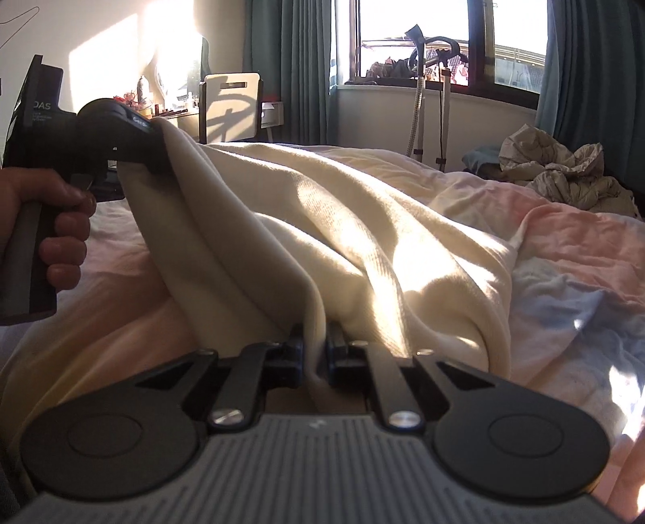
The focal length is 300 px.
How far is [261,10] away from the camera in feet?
4.81

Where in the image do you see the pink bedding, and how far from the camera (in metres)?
[571,233], 0.351 metres

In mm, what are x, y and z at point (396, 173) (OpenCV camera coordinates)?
(136, -147, 484)

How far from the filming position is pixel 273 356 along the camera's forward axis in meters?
0.09

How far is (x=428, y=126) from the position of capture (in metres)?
1.44

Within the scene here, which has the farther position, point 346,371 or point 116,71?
point 116,71

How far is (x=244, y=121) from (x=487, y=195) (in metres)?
1.25

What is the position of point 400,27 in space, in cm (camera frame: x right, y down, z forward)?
(52.8, -145.2, 140.9)

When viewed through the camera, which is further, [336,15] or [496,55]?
[336,15]

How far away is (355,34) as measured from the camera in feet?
5.01

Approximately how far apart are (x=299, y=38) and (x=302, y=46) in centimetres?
6.9

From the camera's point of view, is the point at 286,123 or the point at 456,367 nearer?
the point at 456,367

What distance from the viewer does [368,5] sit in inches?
55.68

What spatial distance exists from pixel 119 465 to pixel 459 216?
1.397 ft

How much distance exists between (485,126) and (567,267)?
1.35 meters

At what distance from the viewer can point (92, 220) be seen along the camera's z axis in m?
0.34

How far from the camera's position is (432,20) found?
127.7 centimetres

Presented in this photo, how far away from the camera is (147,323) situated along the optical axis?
0.652 ft
